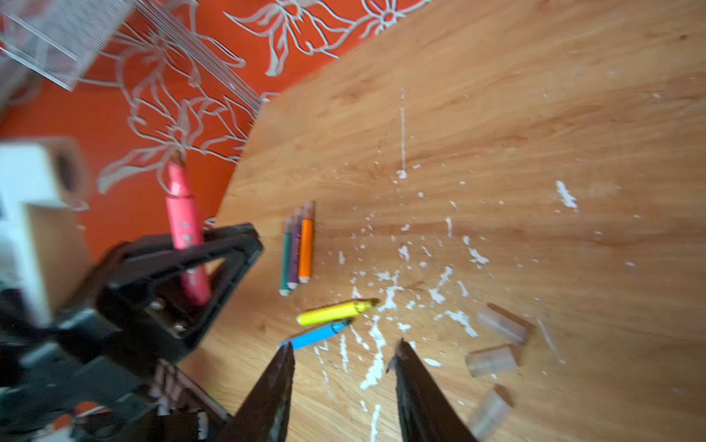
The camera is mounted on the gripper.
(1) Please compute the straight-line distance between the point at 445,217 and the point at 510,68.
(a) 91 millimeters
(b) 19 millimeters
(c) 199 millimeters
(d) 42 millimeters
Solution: c
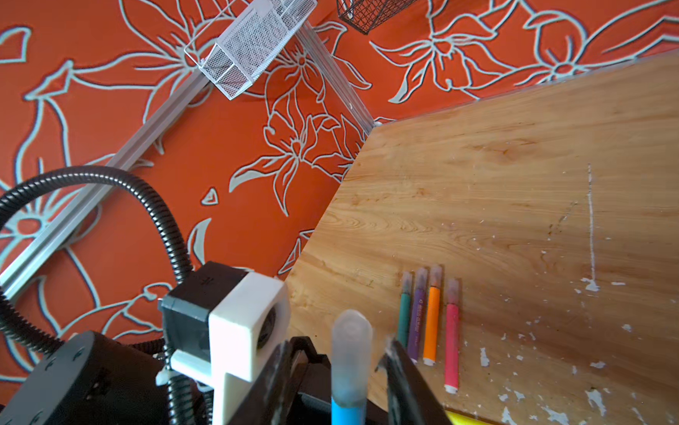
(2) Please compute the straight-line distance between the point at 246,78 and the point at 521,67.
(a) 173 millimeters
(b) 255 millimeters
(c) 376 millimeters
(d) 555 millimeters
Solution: d
